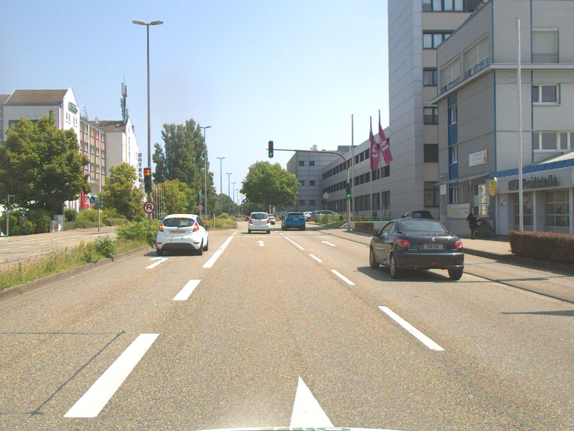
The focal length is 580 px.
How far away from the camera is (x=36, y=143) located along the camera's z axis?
5333 centimetres

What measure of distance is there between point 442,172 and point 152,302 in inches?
1537

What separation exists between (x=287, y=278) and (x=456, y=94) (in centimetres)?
3314

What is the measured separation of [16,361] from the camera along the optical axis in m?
5.95

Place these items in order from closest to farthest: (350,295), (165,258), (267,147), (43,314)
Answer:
1. (43,314)
2. (350,295)
3. (165,258)
4. (267,147)

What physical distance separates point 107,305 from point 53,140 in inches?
1896

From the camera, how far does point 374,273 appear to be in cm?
1489

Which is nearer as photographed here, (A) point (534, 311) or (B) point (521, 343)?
(B) point (521, 343)

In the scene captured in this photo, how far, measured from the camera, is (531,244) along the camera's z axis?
659 inches

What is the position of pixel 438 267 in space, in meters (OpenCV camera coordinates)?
(3.30, 1.08, 12.67)

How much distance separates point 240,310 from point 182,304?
1205mm

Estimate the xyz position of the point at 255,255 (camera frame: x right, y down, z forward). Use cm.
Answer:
(-109, 134, 2015)

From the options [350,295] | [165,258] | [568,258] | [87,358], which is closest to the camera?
[87,358]

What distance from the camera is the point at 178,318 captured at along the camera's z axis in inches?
331

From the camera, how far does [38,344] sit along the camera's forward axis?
666 centimetres

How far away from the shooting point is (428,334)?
7.32 metres

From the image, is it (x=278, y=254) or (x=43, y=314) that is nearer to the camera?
(x=43, y=314)

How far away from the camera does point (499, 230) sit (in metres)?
36.1

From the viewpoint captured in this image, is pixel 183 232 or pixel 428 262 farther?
pixel 183 232

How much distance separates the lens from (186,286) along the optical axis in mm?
11903

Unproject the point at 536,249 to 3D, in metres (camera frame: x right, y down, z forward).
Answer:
(7.03, 0.90, 16.47)

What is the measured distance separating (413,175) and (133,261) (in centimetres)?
3881

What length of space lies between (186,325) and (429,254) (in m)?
6.62
